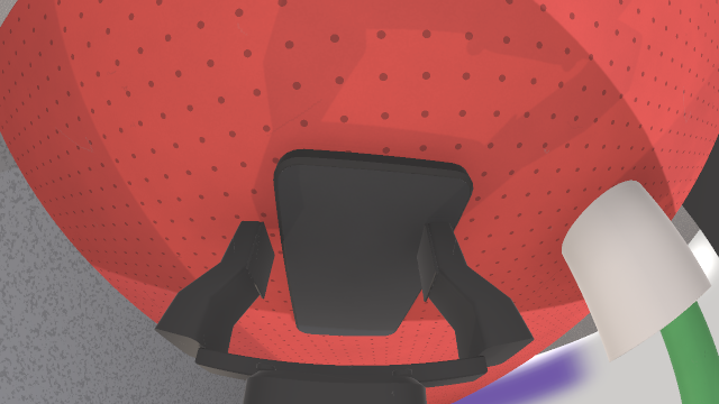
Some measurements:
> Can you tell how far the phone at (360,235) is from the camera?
109 mm
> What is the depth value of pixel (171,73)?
68 mm
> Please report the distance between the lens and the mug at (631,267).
81 mm
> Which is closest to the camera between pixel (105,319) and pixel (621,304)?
pixel (621,304)
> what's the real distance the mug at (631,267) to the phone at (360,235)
134 mm
